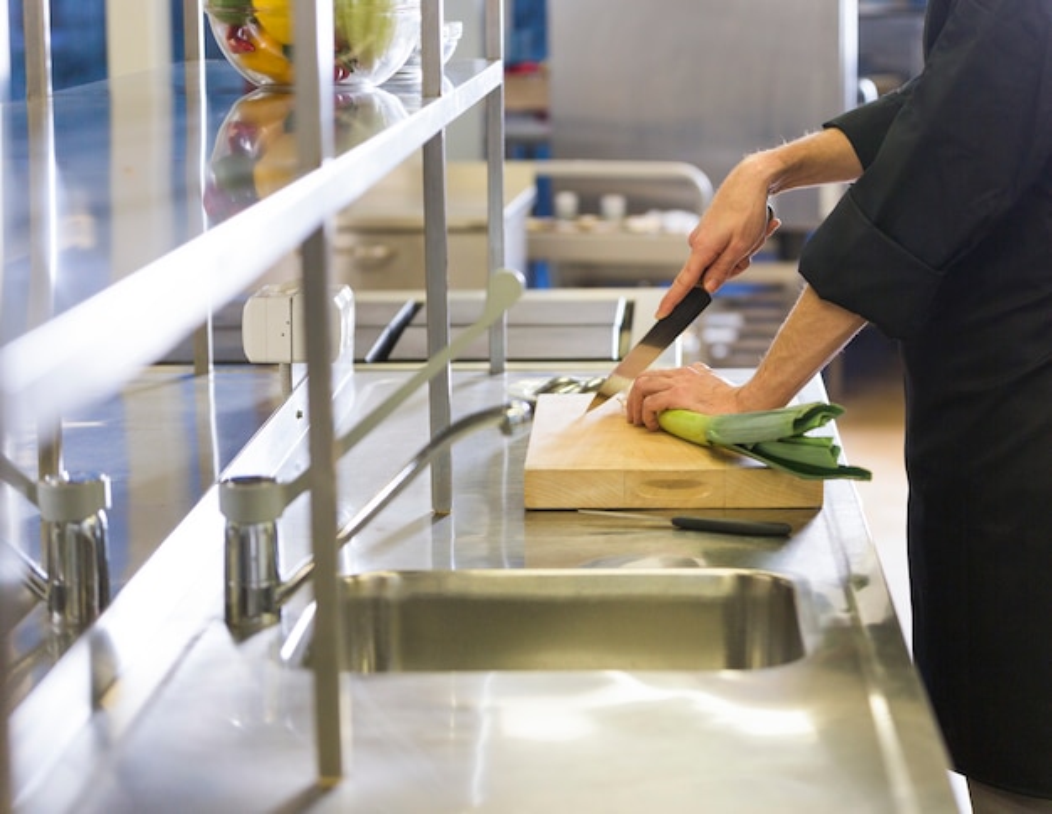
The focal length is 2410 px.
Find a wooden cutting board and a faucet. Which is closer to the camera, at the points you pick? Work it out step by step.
Wooden cutting board: at (642, 465), depth ~ 242.2 cm
Faucet: at (269, 502), depth ~ 197.7 cm
Compare the depths: 197.7 < 242.2
Answer: faucet
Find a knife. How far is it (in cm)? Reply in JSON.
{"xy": [704, 523], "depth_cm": 235.1}
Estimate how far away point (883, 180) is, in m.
2.327
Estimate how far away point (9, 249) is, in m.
1.407
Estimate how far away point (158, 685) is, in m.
1.953
